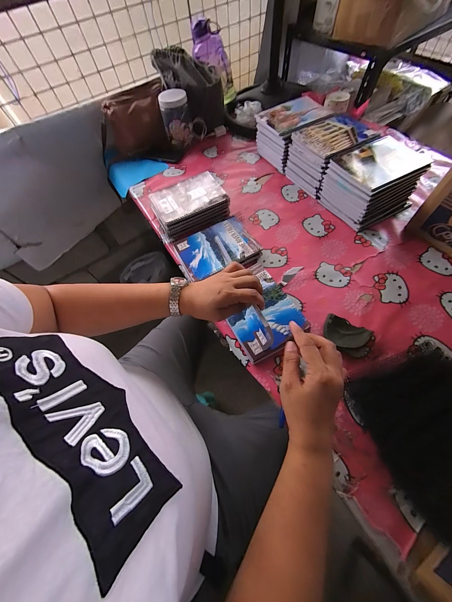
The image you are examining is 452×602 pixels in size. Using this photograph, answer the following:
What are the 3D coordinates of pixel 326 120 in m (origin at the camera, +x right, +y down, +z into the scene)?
(0.302, -0.543, 0.681)

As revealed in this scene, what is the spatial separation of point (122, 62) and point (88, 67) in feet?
0.381

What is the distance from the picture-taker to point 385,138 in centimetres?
61.0

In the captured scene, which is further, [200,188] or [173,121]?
[173,121]

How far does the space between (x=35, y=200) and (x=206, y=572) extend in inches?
47.05

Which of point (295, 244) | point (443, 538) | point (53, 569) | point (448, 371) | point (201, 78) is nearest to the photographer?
point (53, 569)

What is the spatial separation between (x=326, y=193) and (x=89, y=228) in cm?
97.2

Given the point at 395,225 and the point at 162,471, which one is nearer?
the point at 162,471

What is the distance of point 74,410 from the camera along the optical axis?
0.646ft

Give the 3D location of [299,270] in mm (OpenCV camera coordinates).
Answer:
(187, -77, 577)

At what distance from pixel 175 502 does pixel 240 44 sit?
1501 millimetres

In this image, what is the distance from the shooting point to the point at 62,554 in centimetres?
12.8

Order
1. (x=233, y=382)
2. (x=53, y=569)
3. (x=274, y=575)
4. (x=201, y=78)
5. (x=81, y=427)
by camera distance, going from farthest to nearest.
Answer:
1. (x=233, y=382)
2. (x=201, y=78)
3. (x=274, y=575)
4. (x=81, y=427)
5. (x=53, y=569)

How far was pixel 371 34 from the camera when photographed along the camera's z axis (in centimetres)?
74.6

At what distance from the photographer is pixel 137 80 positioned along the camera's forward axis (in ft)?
2.745

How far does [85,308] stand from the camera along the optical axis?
34.3 cm

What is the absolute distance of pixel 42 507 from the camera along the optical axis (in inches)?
5.30

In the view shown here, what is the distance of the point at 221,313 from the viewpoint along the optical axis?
35.0cm

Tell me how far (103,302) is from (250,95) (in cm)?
106.3

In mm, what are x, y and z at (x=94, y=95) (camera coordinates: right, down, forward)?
(-466, -727, 803)

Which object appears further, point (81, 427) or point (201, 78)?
point (201, 78)

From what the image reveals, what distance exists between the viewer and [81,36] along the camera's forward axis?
0.697m

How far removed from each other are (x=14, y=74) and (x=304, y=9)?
105.5 centimetres
